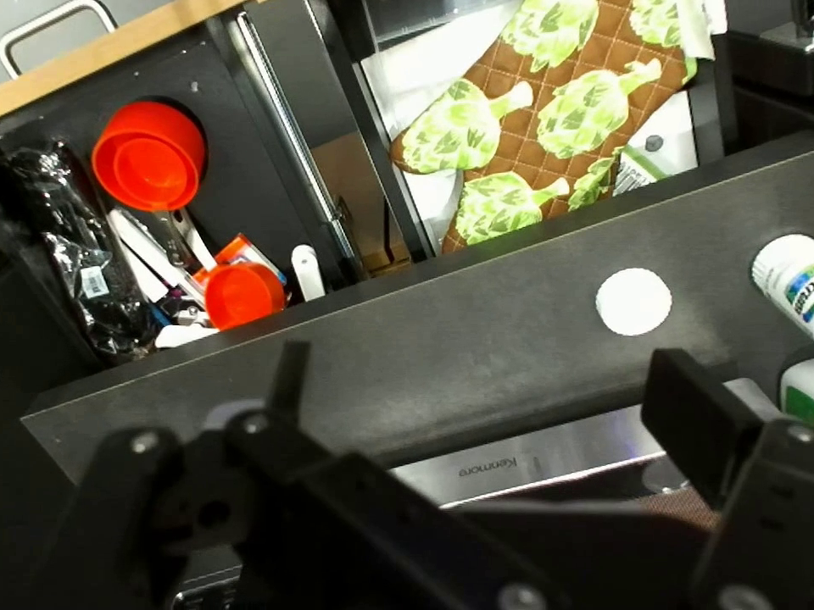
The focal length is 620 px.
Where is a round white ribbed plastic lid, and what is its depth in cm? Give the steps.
Location: (634, 299)
Edge pixels: (608, 327), (658, 277)
Size in pixels = √((658 - 608)² + (327 - 277)²) = 71 px
True size ≈ 5.4 cm
Distance = focal length × true size / size in pixels = 620 × 5.4 / 71 = 47.2 cm
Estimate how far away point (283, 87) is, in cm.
54.8
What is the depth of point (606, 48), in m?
0.473
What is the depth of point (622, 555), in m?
0.087
